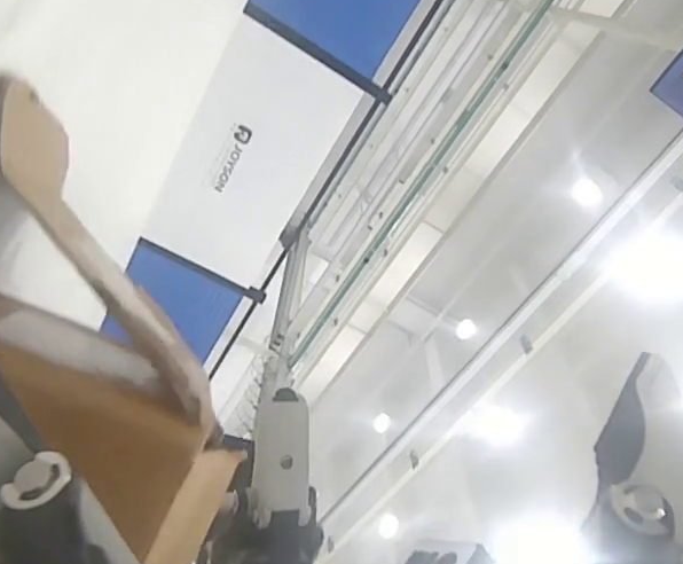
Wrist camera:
Question: How far does the camera sit from the white panel at pixel (257, 131)? Reply in plain English.
Answer: Estimated at 3.19 metres.

Question: How far does the camera sit from point (371, 412)? Reply in plain English.
Answer: Estimated at 5.99 metres.

Question: How far does the camera sit from point (571, 393)? Reply in plain English.
Answer: Estimated at 4.57 metres.

Question: How far does the camera sit from point (658, 20)? Reply in plain English.
Answer: Estimated at 3.90 metres.

Question: How far does the camera sit from point (450, 140)? Reply in plain English.
Answer: Estimated at 5.10 metres.

Question: How far does the camera sit from point (75, 204)? Reply in plain English.
Answer: Estimated at 0.25 metres.

Question: What's the distance to point (425, 496) from the camera position? Reply in plain English.
Answer: Point (425, 496) sits about 5.56 metres away.

Question: If I drew a straight line from point (371, 412) to the white panel at pixel (257, 131), how long would it be? Reply in plain English.
Answer: Looks like 3.71 metres.

